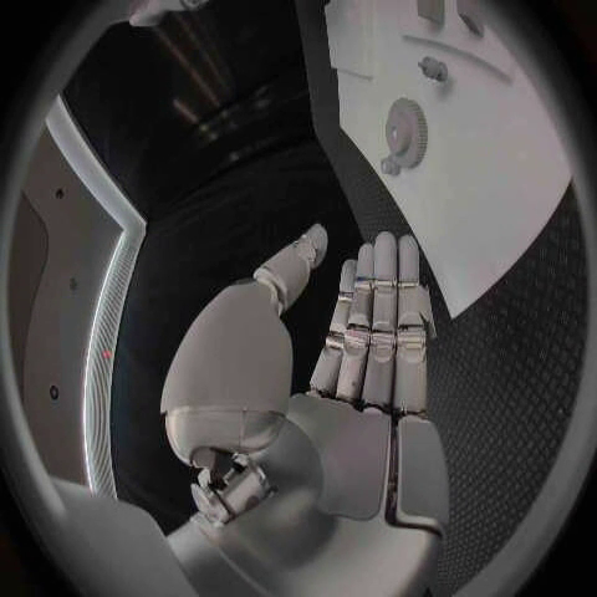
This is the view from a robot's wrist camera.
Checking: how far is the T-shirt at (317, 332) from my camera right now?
not in the image
Guess how far the gear at (403, 124) is from the lens.
~11.1 centimetres
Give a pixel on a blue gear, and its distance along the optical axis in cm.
not in the image
